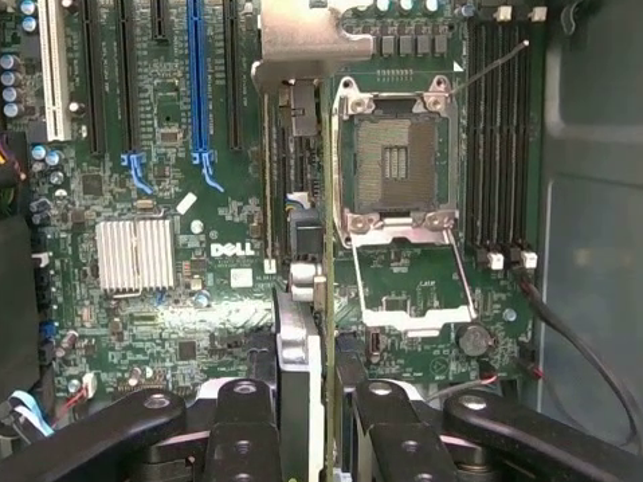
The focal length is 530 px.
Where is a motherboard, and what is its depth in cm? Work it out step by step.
Position in the image: (212, 176)
Opposite edges: (32, 162), (539, 127)
Size in the image = √((539 - 32)² + (162 - 127)²) = 508 px
True size ≈ 30.4 cm
Depth = focal length × true size / size in the image = 530 × 30.4 / 508 = 31.7 cm
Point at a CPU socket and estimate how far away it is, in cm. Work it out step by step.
Position in the image: (395, 141)
Opposite edges: (394, 93), (396, 238)
Size in the image = √((396 - 394)² + (238 - 93)²) = 145 px
True size ≈ 8.6 cm
Depth = focal length × true size / size in the image = 530 × 8.6 / 145 = 31.4 cm
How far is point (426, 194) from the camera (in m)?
0.32
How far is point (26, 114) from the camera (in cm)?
30.9
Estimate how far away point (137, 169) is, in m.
0.31
